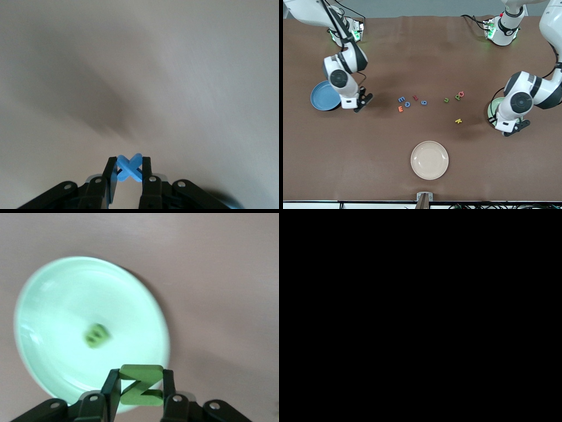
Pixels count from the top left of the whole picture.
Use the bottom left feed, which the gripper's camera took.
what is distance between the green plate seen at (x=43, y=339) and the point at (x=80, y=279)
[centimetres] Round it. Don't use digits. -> ten centimetres
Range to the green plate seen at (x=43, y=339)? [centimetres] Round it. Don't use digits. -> thirty centimetres
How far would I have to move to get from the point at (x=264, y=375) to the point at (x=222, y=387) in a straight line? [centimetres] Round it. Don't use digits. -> five centimetres
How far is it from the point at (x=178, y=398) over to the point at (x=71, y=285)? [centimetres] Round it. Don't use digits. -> twenty-one centimetres
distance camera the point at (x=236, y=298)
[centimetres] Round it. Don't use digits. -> twenty-three centimetres
